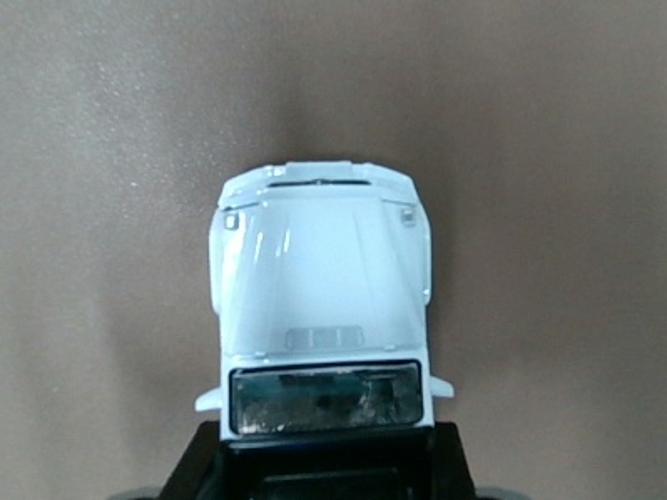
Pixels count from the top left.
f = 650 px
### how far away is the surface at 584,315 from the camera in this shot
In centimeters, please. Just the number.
17.7

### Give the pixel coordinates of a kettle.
no kettle in this image

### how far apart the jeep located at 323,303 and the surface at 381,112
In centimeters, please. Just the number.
5.4

